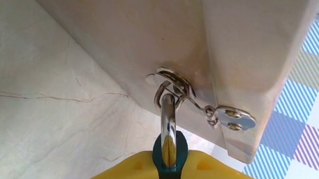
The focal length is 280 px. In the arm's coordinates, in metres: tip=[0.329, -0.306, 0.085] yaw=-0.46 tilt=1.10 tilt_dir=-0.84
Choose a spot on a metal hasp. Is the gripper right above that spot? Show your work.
Metal hasp: at (176, 85)
Going straight down, the gripper lands at: (37, 98)
Error right in the image ≈ 0.018 m
Error up in the image ≈ 0.021 m
Image right, in the arm's axes = (cos(yaw), sin(yaw)) = (cos(-0.46), sin(-0.46)) = (0.896, -0.444)
Image up, in the arm's axes = (-sin(yaw), cos(yaw)) = (0.444, 0.896)
Move = error right * image right + error up * image up = 0.018 * (0.896, -0.444) + 0.021 * (0.444, 0.896) = (0.025, 0.011) m
Target = tip + move = (0.329, -0.306) + (0.025, 0.011) = (0.354, -0.295) m
Length of the move = sqrt(0.025^2 + 0.011^2) = 0.027 m
Lined up (within 0.02 m)? 0.027 >= 0.02, so no
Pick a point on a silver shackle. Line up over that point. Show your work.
Silver shackle: at (168, 123)
Going straight down, the gripper lands at: (37, 98)
Error right in the image ≈ 0.005 m
Error up in the image ≈ 0.017 m, ignoring height (the point only appears below the landing spot because of the viewpoint)
Image right, in the arm's axes = (cos(yaw), sin(yaw)) = (cos(-0.46), sin(-0.46)) = (0.896, -0.444)
Image up, in the arm's axes = (-sin(yaw), cos(yaw)) = (0.444, 0.896)
Move = error right * image right + error up * image up = 0.005 * (0.896, -0.444) + 0.017 * (0.444, 0.896) = (0.012, 0.013) m
Target = tip + move = (0.329, -0.306) + (0.012, 0.013) = (0.341, -0.293) m
Length of the move = sqrt(0.012^2 + 0.013^2) = 0.018 m
Lined up before the move (within 0.02 m)? 0.018 < 0.02, so yes
